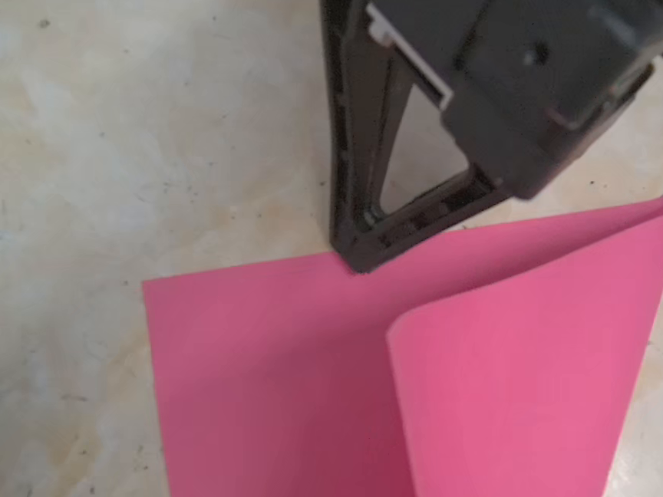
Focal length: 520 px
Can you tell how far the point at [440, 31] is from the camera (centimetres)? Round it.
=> 8 cm
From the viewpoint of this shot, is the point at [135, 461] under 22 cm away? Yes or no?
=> yes
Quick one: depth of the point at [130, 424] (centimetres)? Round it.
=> 15 cm
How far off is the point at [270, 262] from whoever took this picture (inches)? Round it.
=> 7 in
